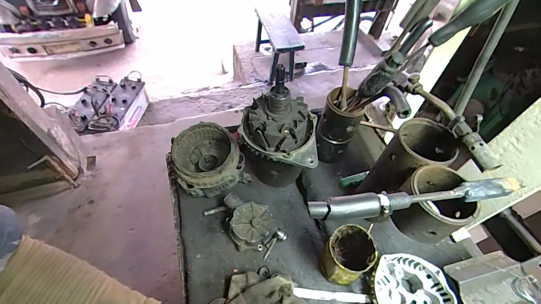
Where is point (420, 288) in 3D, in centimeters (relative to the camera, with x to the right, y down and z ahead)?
(26.5, 24.3, 48.1)

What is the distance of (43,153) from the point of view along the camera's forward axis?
125.8cm

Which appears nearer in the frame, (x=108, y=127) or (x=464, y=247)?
(x=464, y=247)

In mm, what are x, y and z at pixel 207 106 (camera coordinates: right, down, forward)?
(-540, -389, 2339)

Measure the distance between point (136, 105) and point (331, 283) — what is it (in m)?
1.978

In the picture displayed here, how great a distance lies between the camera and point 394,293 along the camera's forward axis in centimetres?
48.0

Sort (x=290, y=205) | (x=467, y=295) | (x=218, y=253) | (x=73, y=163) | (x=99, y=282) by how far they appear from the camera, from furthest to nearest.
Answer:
(x=73, y=163) → (x=290, y=205) → (x=218, y=253) → (x=467, y=295) → (x=99, y=282)

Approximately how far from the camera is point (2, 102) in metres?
1.031

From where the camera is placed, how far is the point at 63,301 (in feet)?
0.959

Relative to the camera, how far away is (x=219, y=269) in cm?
51.3

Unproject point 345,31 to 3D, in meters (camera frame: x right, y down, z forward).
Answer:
(0.142, -0.229, 0.515)

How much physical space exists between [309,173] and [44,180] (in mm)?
1515

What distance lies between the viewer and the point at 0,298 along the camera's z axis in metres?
0.276

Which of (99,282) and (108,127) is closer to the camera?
(99,282)

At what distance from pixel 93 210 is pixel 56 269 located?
132.2cm

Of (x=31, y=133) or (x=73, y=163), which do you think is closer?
(x=31, y=133)

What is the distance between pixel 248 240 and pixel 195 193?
147 millimetres

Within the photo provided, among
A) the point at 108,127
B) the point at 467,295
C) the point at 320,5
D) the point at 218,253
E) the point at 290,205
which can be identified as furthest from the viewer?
the point at 320,5

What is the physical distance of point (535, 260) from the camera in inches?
25.80

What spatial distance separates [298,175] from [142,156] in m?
1.336

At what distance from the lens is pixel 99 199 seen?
57.69 inches

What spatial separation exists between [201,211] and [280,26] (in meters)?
1.943

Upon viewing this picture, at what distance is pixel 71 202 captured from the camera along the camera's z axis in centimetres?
144.7
